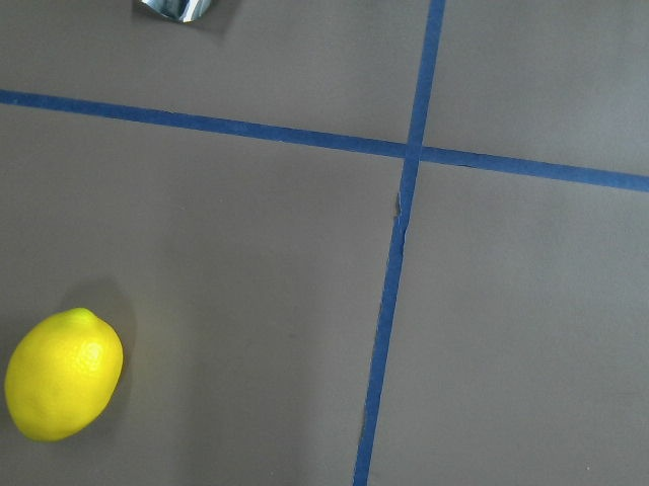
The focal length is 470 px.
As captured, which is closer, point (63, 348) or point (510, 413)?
point (63, 348)

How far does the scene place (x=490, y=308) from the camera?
1.052ft

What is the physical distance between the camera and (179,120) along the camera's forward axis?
331 mm

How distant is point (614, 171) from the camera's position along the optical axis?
31.1 cm

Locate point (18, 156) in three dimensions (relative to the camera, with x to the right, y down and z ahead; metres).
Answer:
(-0.224, -0.062, 0.341)

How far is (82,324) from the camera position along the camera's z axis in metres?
0.30

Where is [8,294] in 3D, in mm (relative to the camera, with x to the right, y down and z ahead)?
(-235, 39, 346)

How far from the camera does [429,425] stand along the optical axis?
1.072ft

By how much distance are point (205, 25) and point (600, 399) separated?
375 mm

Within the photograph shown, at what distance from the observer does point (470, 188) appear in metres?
0.32

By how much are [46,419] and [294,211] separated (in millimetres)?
201

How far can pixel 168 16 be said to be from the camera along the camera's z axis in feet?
1.05

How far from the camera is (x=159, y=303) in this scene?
33.8 cm

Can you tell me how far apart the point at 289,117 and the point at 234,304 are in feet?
0.45

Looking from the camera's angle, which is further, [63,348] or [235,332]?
[235,332]

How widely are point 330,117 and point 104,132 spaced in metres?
0.16

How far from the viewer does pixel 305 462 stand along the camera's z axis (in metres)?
0.33

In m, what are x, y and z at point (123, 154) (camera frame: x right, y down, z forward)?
(-0.145, -0.062, 0.335)

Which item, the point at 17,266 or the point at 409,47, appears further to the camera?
the point at 17,266

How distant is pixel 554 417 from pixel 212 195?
28.2 cm

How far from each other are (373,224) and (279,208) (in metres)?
0.07

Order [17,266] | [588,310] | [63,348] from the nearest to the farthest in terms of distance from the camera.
1. [63,348]
2. [588,310]
3. [17,266]

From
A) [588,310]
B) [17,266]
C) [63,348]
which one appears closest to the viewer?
[63,348]
